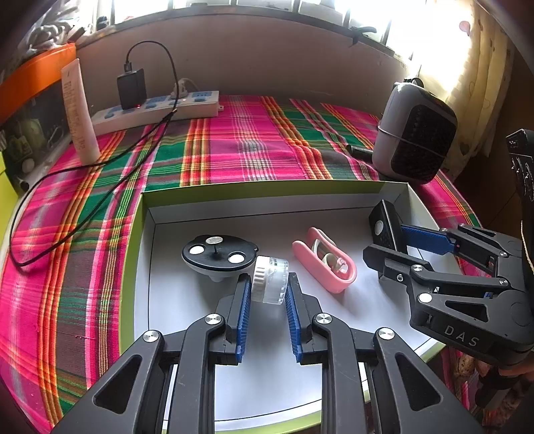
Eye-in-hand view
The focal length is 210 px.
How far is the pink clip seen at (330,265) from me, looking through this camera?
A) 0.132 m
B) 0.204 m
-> A) 0.132 m
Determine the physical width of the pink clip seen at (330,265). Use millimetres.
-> 25 mm
